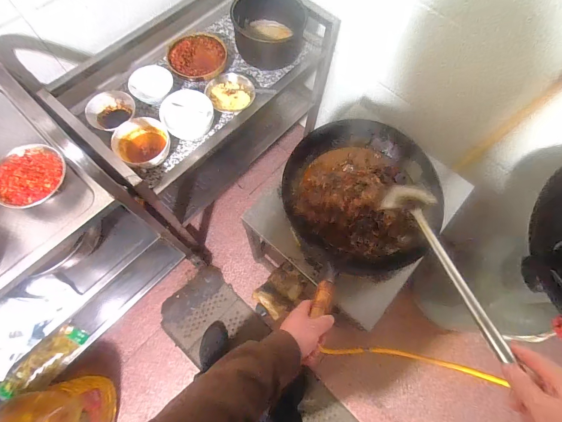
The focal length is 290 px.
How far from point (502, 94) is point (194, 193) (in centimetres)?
111.9

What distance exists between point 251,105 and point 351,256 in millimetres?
541

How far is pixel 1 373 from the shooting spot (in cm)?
76.0

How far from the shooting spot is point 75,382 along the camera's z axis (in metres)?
1.06

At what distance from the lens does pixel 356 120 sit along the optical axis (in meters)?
0.77

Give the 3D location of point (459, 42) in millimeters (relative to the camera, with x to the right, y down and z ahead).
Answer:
(557, -525, 905)

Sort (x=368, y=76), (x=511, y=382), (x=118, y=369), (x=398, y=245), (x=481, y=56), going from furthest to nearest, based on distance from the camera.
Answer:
(x=368, y=76) > (x=118, y=369) > (x=481, y=56) > (x=398, y=245) > (x=511, y=382)

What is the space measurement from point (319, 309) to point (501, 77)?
0.90 meters

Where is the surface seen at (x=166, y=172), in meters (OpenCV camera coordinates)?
(-0.329, -0.110, 0.831)

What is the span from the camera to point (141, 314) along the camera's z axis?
127.0 cm

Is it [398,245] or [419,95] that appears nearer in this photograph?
[398,245]

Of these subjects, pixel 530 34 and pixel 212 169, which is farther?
pixel 212 169

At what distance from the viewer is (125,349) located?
48.00 inches

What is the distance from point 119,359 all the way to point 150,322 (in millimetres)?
171

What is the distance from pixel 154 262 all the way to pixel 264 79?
0.82 metres

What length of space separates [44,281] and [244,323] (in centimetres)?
76.6

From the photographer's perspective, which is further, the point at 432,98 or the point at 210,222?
the point at 210,222

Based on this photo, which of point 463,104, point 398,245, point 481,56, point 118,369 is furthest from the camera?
point 118,369

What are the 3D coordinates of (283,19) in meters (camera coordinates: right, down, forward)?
(0.007, -0.656, 0.997)

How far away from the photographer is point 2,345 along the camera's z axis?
732 mm

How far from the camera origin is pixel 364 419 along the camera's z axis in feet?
3.94

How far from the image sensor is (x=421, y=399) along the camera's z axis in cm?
121.9

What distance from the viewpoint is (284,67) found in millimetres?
978
